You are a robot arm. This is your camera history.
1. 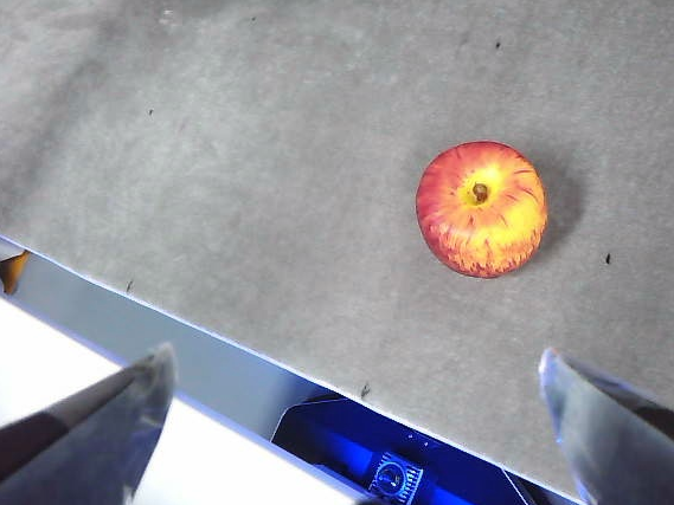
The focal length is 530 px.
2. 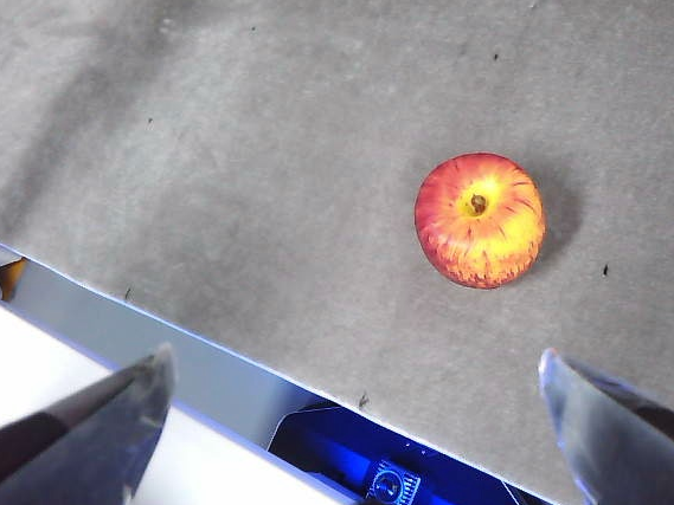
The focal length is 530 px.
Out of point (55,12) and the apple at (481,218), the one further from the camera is point (55,12).
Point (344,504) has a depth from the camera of 0.32 m.
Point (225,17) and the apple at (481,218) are 0.34 m apart.
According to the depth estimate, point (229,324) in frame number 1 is 0.39 m from the camera.
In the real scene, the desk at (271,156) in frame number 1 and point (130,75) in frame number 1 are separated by 0.20 m, point to point.
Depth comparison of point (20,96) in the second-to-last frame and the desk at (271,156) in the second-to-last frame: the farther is point (20,96) in the second-to-last frame.
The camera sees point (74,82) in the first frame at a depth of 0.55 m.
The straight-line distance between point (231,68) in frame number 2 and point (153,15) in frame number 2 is 0.13 m.
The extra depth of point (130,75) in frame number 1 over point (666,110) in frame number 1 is 0.21 m.
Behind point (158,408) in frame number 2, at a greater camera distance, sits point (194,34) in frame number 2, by 0.38 m.
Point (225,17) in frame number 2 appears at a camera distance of 0.49 m.
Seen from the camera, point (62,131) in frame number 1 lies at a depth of 0.53 m.
